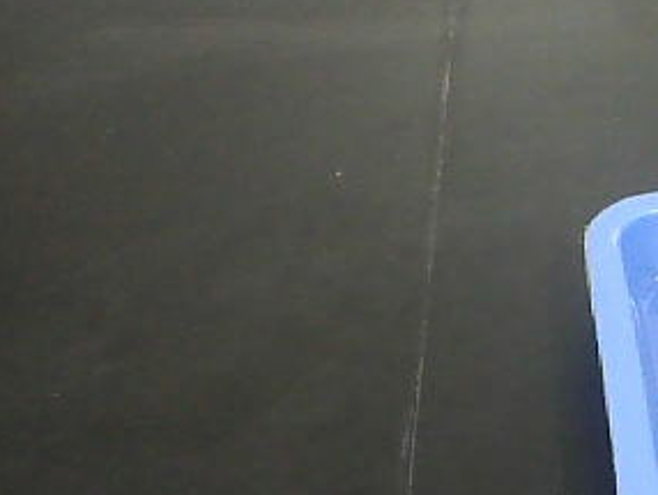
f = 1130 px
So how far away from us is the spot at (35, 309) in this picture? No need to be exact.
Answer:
The depth is 20 inches.
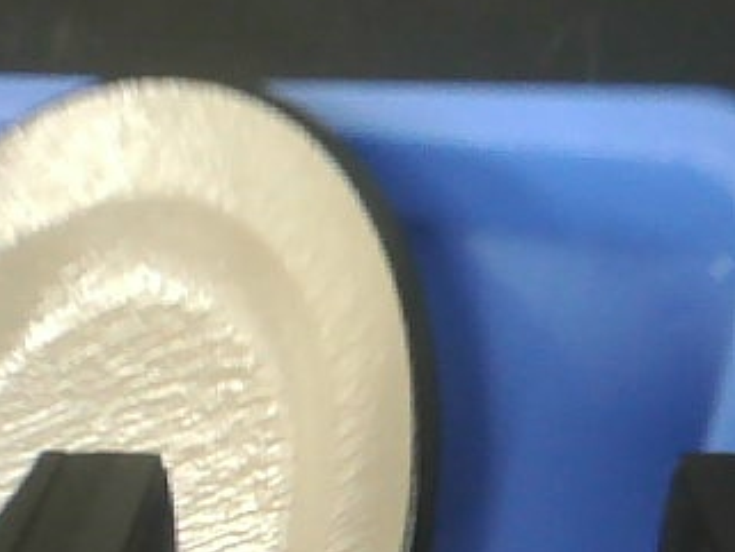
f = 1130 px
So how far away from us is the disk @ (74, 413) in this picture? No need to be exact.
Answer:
The depth is 12 inches.
